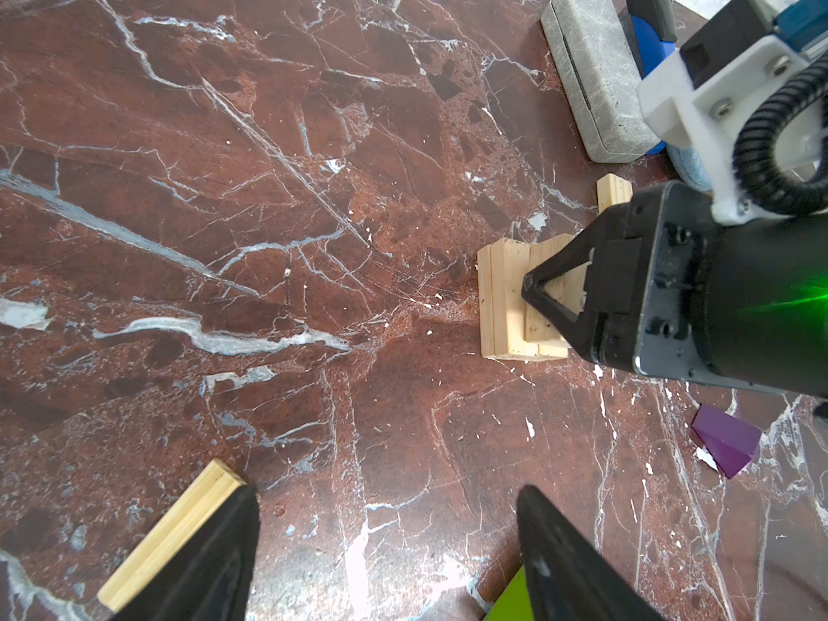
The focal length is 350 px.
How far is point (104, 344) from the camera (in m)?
0.17
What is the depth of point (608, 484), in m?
0.26
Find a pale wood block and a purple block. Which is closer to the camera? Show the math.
Pale wood block: at (216, 482), depth ≈ 16.3 cm
Purple block: at (730, 438), depth ≈ 29.4 cm
Compare the depths: 16.3 < 29.4
Closer: pale wood block
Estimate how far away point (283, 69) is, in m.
0.24
